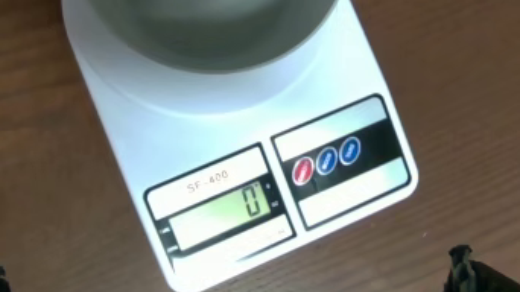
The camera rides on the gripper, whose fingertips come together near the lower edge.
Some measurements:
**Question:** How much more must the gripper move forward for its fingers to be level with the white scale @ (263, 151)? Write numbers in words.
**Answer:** Sixteen centimetres.

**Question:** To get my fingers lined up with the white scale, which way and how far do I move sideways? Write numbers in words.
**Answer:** Right by two centimetres.

